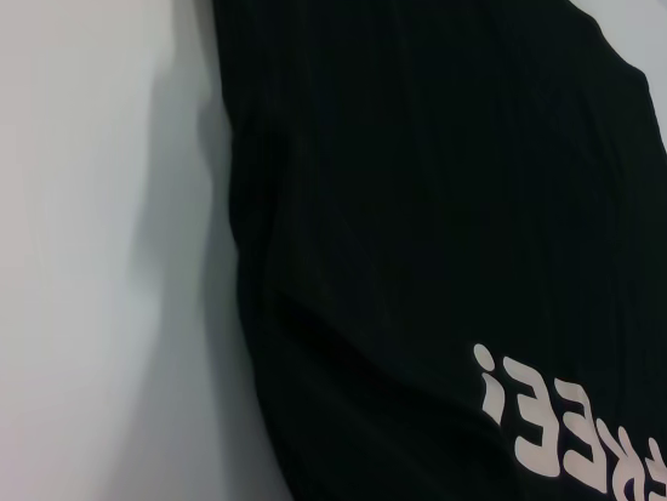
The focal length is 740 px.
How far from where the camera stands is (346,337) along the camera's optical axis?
23.5cm

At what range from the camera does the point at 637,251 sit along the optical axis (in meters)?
0.525

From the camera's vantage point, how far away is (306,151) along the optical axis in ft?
0.850

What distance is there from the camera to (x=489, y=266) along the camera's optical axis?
1.207ft

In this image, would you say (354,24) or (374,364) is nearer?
(374,364)

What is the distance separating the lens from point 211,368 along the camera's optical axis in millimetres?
223

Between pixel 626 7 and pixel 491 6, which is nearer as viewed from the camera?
pixel 491 6

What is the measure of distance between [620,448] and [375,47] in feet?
0.786

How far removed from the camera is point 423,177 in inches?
14.09

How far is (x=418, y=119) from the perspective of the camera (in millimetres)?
380

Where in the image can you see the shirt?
(457, 211)

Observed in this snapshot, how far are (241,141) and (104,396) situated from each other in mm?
106

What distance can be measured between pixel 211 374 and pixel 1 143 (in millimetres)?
88

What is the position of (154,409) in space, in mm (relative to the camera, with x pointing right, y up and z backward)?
(-49, -44, -203)

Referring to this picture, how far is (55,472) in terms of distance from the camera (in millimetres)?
176

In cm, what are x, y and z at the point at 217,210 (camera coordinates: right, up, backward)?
(-4.0, 1.4, -25.6)

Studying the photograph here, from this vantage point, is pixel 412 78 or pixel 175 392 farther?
pixel 412 78

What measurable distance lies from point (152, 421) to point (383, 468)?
73mm
